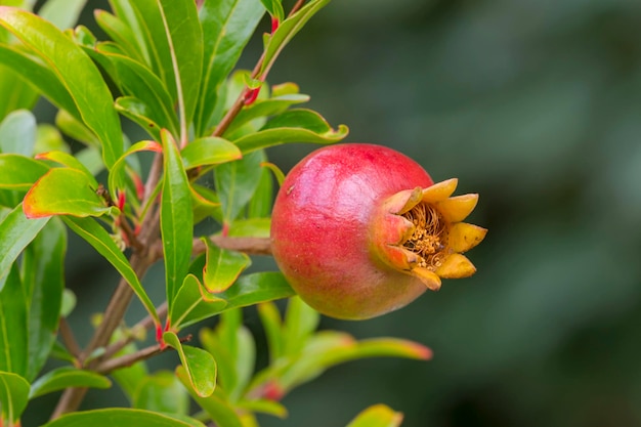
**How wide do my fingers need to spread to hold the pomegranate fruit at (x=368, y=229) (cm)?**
Roughly 5.0cm

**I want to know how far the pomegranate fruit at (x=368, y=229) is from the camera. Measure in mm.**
Roughly 356mm

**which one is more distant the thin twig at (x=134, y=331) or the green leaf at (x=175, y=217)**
The thin twig

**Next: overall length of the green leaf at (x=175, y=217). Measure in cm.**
Roughly 5.0cm

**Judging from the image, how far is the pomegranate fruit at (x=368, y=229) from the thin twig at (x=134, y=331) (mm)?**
Roughly 114mm

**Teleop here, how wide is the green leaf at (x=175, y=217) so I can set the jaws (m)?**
Roughly 0.009m

